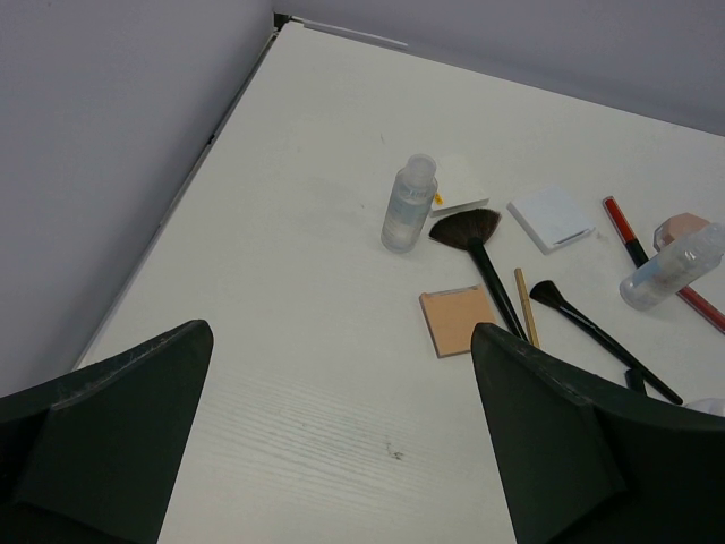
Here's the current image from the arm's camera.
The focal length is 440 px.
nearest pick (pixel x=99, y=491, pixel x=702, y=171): Pixel x=99, y=491
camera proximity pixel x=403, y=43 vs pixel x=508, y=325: Pixel x=508, y=325
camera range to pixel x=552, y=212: 52 centimetres
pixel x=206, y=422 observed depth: 37 centimetres
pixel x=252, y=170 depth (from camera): 51 centimetres
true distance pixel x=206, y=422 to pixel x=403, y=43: 61 centimetres
